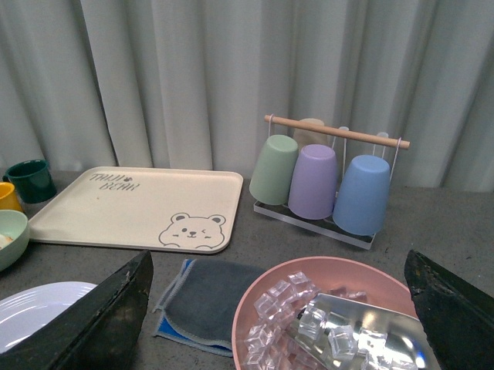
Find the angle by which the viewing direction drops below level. approx. 30°
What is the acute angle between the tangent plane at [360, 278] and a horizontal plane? approx. 77°
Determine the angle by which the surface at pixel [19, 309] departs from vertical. approx. 64°
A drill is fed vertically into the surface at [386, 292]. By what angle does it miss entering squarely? approx. 73°
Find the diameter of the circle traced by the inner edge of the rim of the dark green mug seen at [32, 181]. approx. 7 centimetres
